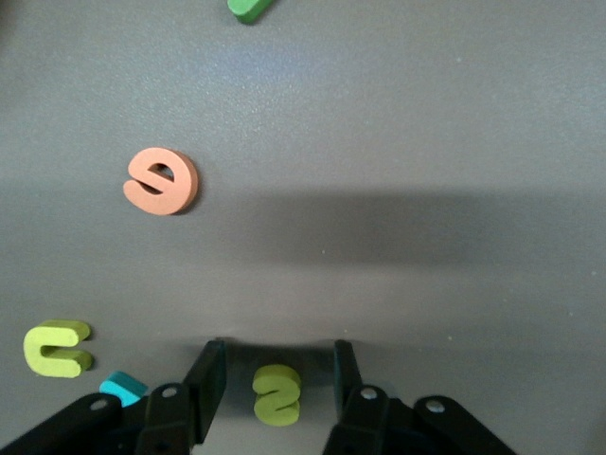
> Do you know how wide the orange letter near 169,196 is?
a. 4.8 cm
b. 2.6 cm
b
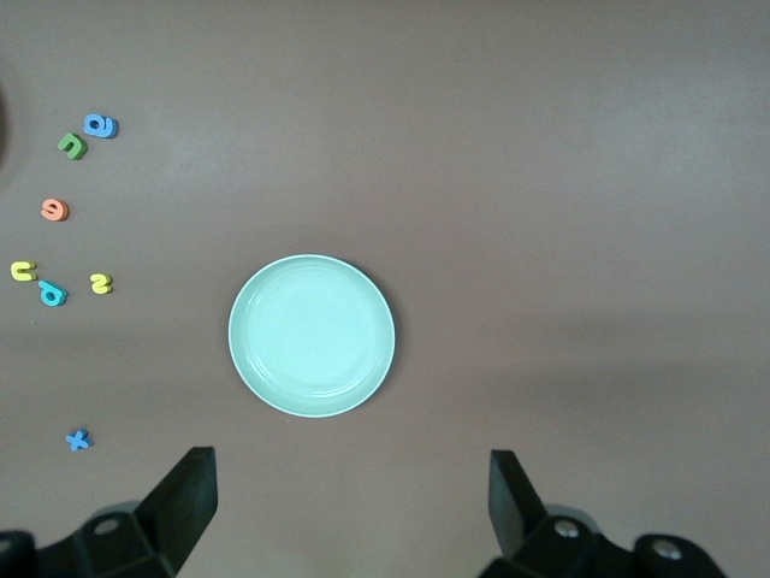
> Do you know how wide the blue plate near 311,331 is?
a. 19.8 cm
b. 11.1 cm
a
